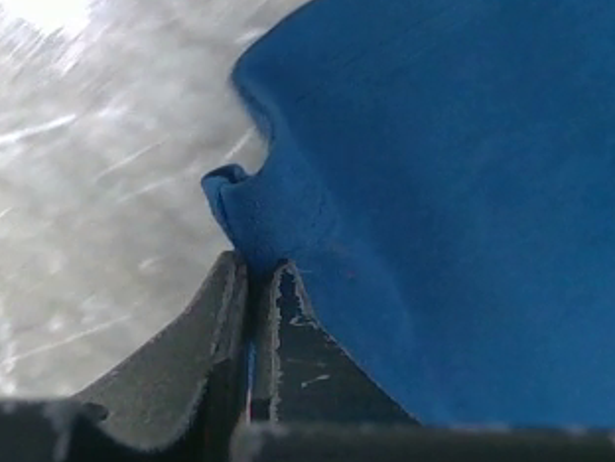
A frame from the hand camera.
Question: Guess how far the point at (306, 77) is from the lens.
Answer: The camera is 202 mm from the point at (306, 77).

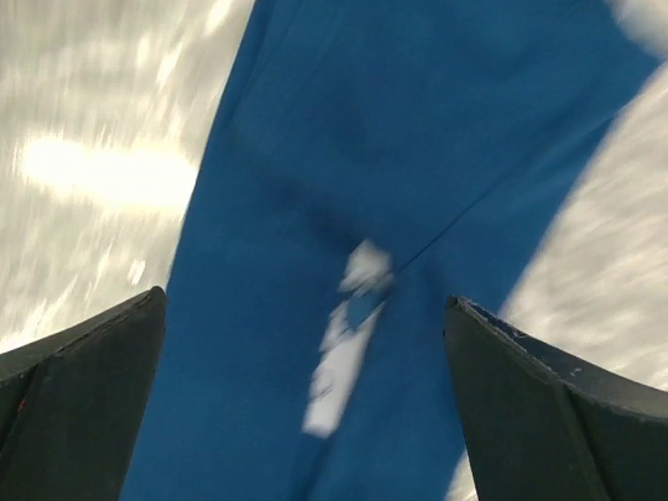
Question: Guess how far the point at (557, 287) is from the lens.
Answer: The camera is 335 mm from the point at (557, 287).

